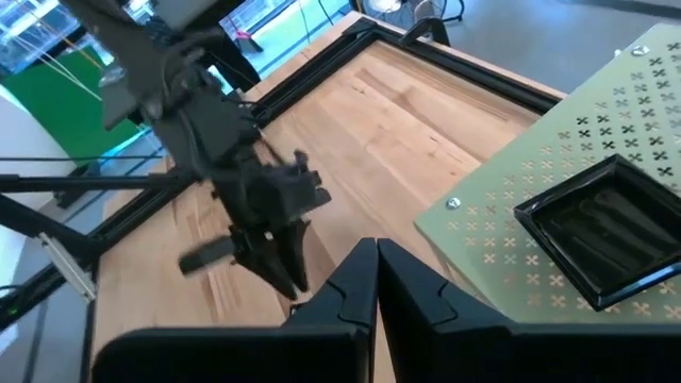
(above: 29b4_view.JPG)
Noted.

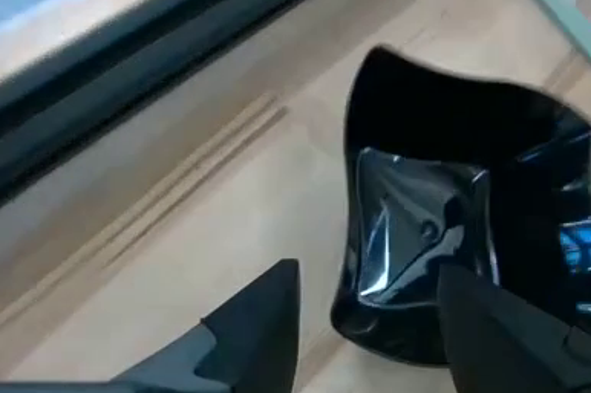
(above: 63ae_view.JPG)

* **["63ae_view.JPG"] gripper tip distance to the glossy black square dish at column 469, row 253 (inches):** 3.1
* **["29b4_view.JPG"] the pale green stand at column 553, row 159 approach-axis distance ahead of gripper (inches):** 4.8
